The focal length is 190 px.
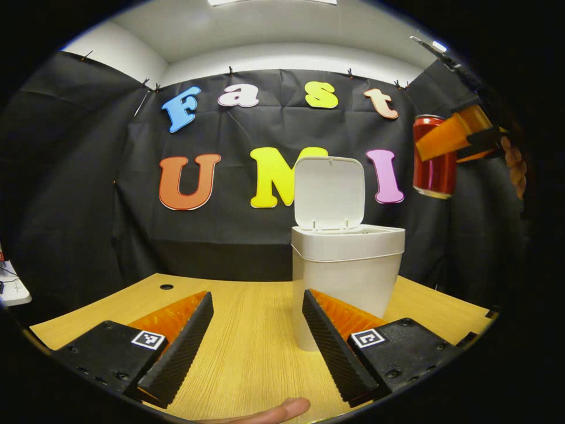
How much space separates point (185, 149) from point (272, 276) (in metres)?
0.733

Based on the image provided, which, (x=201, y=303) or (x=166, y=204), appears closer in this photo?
(x=201, y=303)

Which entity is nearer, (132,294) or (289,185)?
(132,294)

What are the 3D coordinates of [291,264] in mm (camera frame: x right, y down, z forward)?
(38, 240, 730)

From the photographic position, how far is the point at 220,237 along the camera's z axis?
70.9cm

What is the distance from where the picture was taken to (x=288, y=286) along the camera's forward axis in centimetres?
64.5

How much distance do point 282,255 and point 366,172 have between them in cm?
55.0

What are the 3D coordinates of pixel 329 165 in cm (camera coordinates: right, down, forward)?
(11.4, -12.3, 42.3)

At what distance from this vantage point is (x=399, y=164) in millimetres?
778

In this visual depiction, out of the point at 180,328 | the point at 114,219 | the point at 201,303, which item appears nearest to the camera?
the point at 180,328

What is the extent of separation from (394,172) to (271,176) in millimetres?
585

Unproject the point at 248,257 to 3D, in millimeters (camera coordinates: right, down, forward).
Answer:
(-131, 205, 714)

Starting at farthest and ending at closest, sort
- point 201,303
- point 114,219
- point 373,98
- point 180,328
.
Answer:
point 373,98
point 114,219
point 201,303
point 180,328

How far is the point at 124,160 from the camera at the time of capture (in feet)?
2.022

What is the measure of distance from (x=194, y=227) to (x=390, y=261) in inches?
27.08

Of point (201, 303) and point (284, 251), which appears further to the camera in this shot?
point (284, 251)

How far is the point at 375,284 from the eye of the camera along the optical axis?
274 millimetres

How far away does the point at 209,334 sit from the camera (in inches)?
12.28

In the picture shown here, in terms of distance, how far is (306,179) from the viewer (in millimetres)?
424

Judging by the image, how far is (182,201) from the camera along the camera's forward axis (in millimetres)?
698

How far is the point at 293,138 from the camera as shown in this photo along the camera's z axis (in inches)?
30.81

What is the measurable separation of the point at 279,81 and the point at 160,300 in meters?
1.247

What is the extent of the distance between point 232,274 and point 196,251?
0.598 ft
